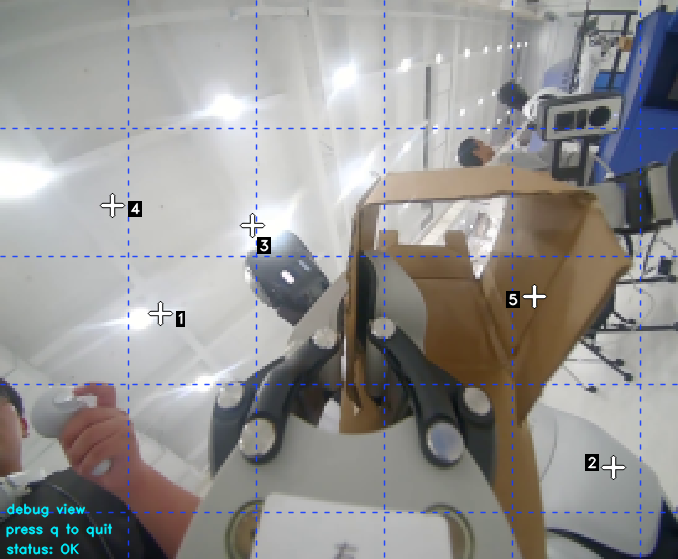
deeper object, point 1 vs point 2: point 1
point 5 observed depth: 0.1 m
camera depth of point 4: 2.7 m
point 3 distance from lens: 3.8 m
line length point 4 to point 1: 1.5 m
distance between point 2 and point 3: 4.1 m
